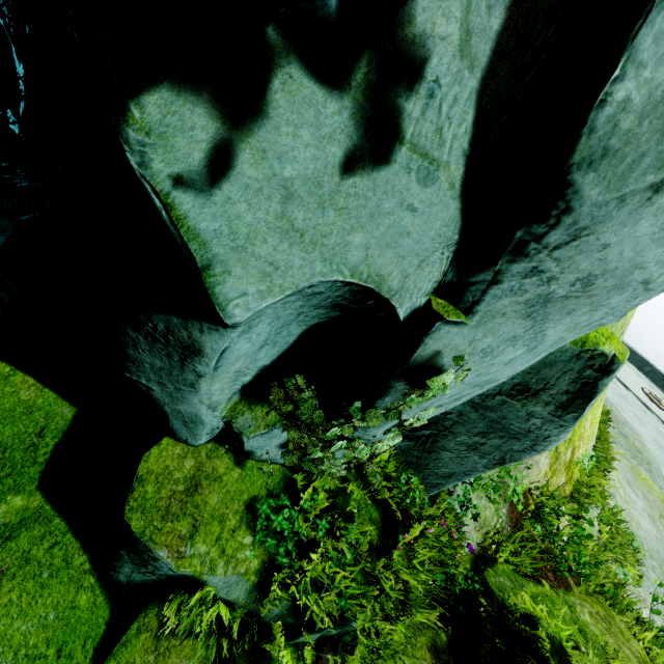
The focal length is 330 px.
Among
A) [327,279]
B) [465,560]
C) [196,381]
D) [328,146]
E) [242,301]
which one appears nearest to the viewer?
[328,146]

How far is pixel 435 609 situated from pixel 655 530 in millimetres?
9588

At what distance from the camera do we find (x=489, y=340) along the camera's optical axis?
2.57 m

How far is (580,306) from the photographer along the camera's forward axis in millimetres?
2488

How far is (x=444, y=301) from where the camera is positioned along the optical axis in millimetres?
2396

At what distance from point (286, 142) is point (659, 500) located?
15.0 meters

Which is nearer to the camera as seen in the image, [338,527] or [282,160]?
[282,160]

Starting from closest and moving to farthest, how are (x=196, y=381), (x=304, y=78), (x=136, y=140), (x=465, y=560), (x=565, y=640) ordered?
(x=136, y=140) < (x=304, y=78) < (x=196, y=381) < (x=565, y=640) < (x=465, y=560)

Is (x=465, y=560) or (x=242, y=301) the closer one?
(x=242, y=301)

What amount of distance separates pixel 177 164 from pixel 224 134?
25cm

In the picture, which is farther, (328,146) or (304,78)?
(328,146)

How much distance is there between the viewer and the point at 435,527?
13.5ft

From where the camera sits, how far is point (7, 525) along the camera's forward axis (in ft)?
9.46

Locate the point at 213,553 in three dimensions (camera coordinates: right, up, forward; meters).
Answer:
(-1.00, -1.87, 2.80)

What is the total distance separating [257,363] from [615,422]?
16269 millimetres

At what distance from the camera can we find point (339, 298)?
2.35 meters

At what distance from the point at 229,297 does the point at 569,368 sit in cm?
338

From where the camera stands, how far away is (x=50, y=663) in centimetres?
252

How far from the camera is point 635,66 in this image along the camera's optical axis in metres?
1.60

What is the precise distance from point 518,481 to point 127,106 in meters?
6.46

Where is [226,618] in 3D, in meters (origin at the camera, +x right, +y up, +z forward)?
(-0.84, -2.27, 2.63)

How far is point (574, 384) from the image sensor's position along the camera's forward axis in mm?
3393

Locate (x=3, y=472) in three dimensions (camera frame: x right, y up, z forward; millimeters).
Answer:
(-3072, -1315, 3105)
